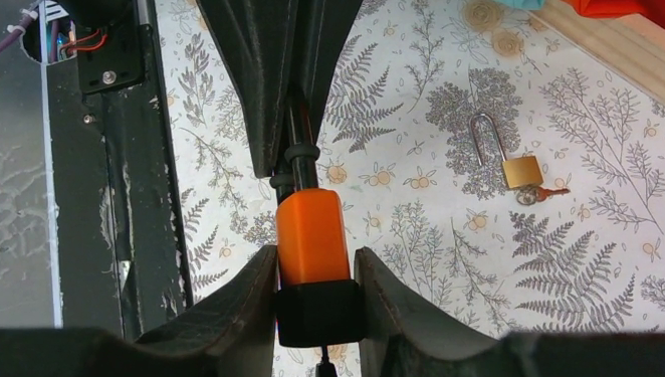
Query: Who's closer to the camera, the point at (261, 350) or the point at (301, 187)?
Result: The point at (261, 350)
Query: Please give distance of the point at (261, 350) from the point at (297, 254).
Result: Approximately 1.3 in
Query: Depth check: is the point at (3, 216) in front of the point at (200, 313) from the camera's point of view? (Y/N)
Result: N
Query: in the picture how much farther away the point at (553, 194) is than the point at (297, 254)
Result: Approximately 10.8 in
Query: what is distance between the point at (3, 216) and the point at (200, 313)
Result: Approximately 18.1 in
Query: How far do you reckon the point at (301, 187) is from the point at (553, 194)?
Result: Approximately 13.2 in
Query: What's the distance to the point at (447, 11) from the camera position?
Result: Approximately 17.7 in
